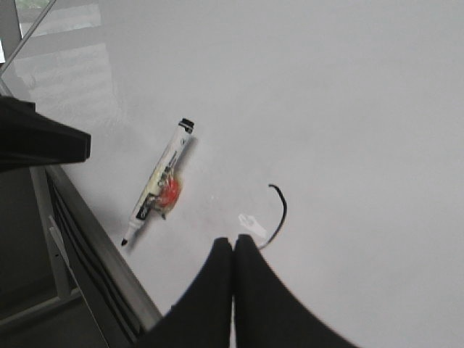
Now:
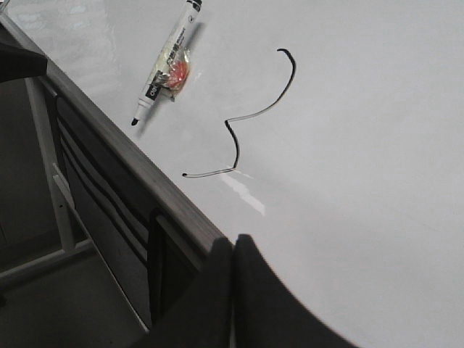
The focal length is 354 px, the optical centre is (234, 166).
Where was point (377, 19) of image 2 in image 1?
[365, 173]
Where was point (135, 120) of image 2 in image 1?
[125, 241]
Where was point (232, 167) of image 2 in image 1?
hidden
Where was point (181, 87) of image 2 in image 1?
[173, 205]
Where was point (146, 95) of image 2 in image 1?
[137, 217]
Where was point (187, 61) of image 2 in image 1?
[179, 179]
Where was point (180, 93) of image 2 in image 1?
[172, 212]
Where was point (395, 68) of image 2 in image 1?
[384, 232]
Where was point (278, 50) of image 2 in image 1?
[268, 185]
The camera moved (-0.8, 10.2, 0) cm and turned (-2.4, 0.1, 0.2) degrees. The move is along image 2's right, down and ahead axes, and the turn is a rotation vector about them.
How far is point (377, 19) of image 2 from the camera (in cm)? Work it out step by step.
Match in image 1: (365, 173)
Lens distortion: small
Corrected for the turn = (365, 173) rotated by (2.4, -0.1, -0.2) degrees = (364, 158)
Shift in y = 158 - 19 = 139 px
Pixels from centre = 158 - 166 = -8 px
Depth = (focal length * move down - pixels from centre * move ahead) / shift = (354 * 10.2 - (-8) * 0) / 139 = (3610.8 - 0) / 139 = 3610.8 / 139 = 26.0 cm
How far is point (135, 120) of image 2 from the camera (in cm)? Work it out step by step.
Match in image 1: (125, 241)
Lens distortion: small
Corrected for the turn = (125, 241) rotated by (2.4, -0.1, -0.2) degrees = (125, 226)
Shift in y = 226 - 120 = 106 px
Pixels from centre = 226 - 166 = 60 px
Depth = (focal length * move down - pixels from centre * move ahead) / shift = (354 * 10.2 - 60 * 0) / 106 = (3610.8 - 0) / 106 = 3610.8 / 106 = 34.1 cm
